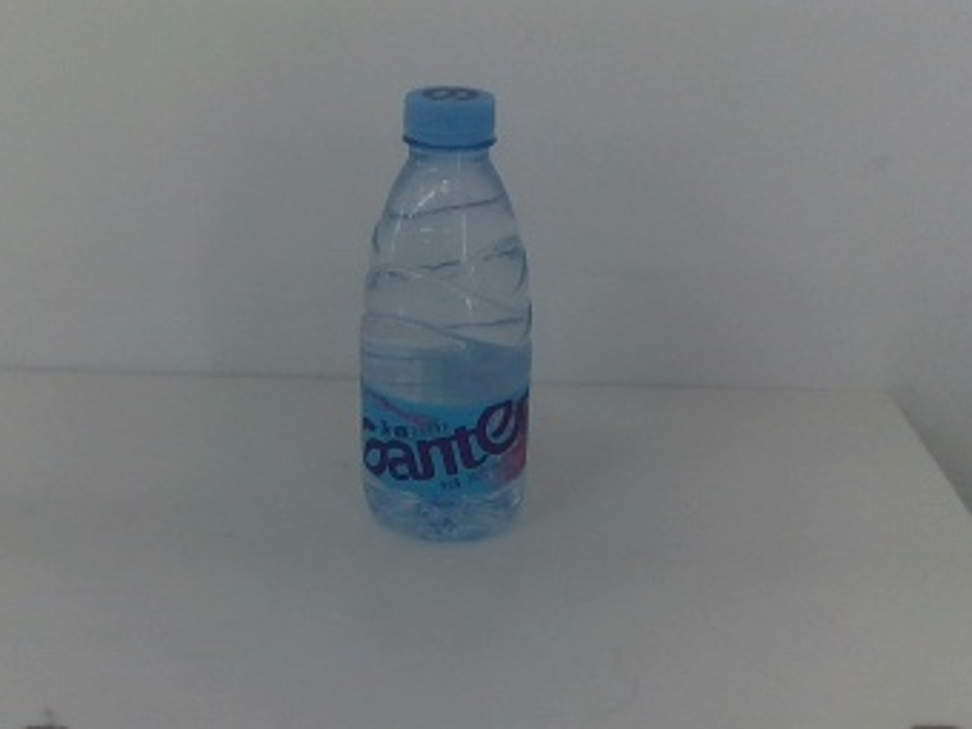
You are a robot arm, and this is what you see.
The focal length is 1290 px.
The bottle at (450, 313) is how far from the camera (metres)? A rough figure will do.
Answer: 0.47
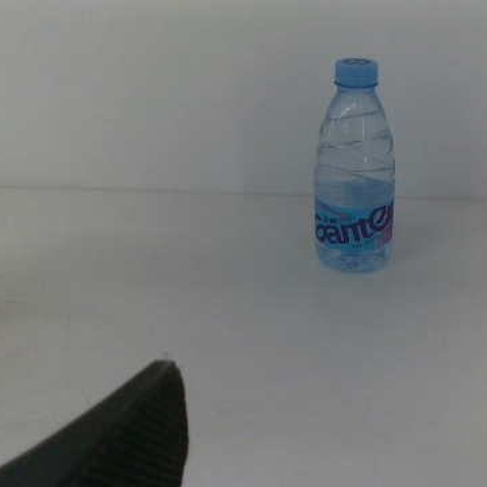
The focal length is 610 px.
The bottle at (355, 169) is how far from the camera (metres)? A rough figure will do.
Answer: 0.48
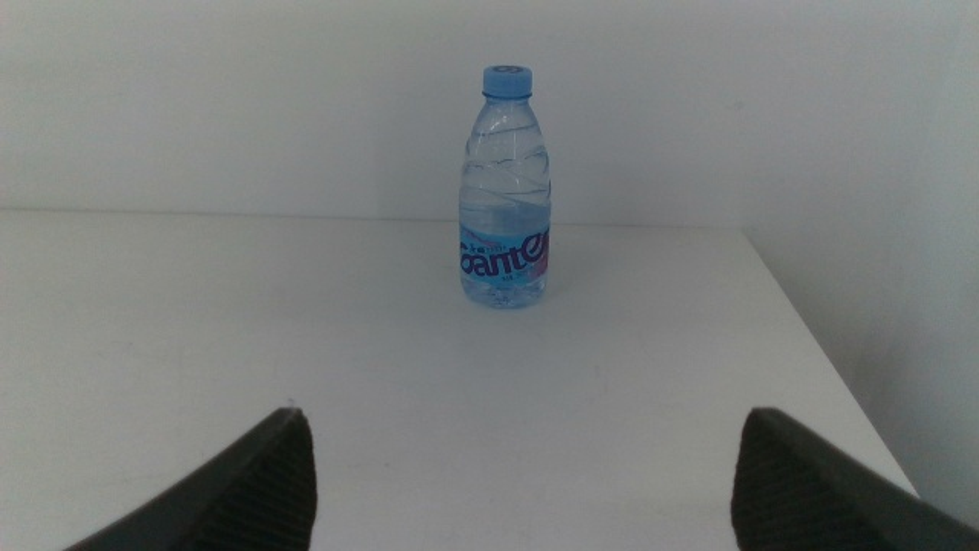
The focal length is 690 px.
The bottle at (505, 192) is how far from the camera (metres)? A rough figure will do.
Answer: 0.47
